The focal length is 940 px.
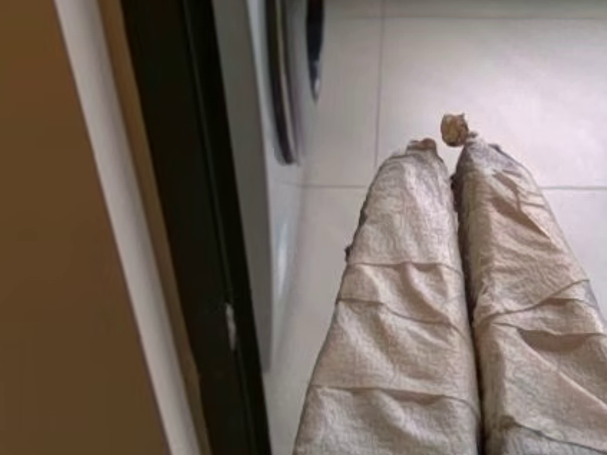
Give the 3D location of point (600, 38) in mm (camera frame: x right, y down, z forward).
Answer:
(606, -383, 1852)

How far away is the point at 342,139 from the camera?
66.42 inches

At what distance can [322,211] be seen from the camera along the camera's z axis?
5.087 feet

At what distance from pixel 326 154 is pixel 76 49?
116.4 cm

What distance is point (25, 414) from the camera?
71.0cm

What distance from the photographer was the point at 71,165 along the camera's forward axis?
55.2cm

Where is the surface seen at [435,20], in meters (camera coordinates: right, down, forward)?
(0.282, -0.432, 1.941)

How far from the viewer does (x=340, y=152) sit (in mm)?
1660

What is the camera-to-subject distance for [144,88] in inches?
24.06

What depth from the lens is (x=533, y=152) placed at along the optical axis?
5.309ft

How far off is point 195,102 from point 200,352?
0.807ft

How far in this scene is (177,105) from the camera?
0.618 metres

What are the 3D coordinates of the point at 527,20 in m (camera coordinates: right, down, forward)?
(0.471, -0.429, 1.914)

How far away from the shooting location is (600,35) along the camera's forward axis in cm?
186.0
